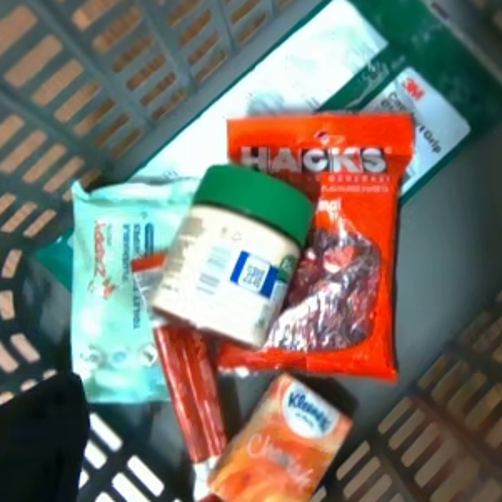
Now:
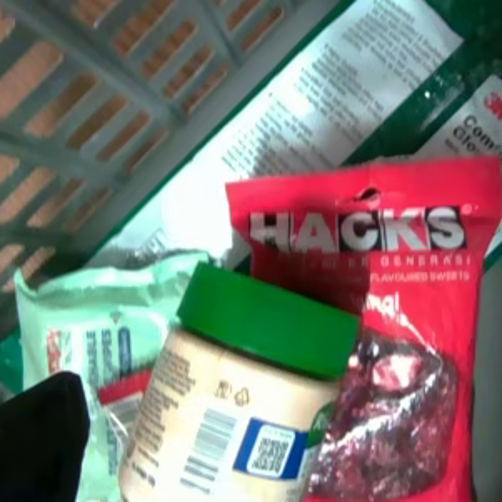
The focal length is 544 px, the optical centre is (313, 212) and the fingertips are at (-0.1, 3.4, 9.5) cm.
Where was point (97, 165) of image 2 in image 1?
[139, 108]
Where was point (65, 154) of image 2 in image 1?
[124, 92]
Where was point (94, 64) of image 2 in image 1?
[154, 27]
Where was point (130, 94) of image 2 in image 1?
[169, 55]
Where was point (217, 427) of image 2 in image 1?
[220, 255]
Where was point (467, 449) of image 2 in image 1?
[389, 316]
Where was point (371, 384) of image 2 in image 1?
[322, 268]
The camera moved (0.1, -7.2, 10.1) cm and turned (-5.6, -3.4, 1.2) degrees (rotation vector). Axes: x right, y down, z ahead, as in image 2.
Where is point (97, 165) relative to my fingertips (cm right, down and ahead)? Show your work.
Match in image 1: (139, 108)
Lens distortion: small
Without the rotation = (139, 108) rotated by (5.6, 3.4, -1.2) degrees = (168, 57)
Parallax in y = 57 - 165 = -108 px
Pixels from centre = 57 - 212 = -155 px
Depth = (focal length · move down - pixels from centre · move ahead) / parallax = (544 · (-7.2) - (-155) · 10.1) / (-108) = (-3916.8 - (-1565.5)) / (-108) = -2351.3 / (-108) = 21.8 cm
Right of the camera = (x - centre x) · depth / focal length = (97 - 313) · 21.8 / 544 = -8.7 cm
Down from the camera = (y - centre y) · depth / focal length = (165 - 212) · 21.8 / 544 = -1.9 cm
Offset = (right, down, depth) - fingertips = (-8.7, -1.9, 21.8) - (-0.1, 3.4, 9.5) = (-8.6, -5.3, 12.3) cm
Between the fingers? no
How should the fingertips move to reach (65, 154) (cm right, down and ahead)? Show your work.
Match in image 1: (124, 92)
Lens distortion: small
Without the rotation = (124, 92) rotated by (5.6, 3.4, -1.2) degrees = (152, 41)
Parallax in y = 41 - 154 = -113 px
Pixels from centre = 41 - 212 = -171 px
Depth = (focal length · move down - pixels from centre · move ahead) / parallax = (544 · (-7.2) - (-171) · 10.1) / (-113) = (-3916.8 - (-1727.1)) / (-113) = -2189.7 / (-113) = 19.4 cm
Right of the camera = (x - centre x) · depth / focal length = (65 - 313) · 19.4 / 544 = -8.8 cm
Down from the camera = (y - centre y) · depth / focal length = (154 - 212) · 19.4 / 544 = -2.1 cm
Offset = (right, down, depth) - fingertips = (-8.8, -2.1, 19.4) - (-0.1, 3.4, 9.5) = (-8.7, -5.5, 9.9) cm
Between the fingers? no
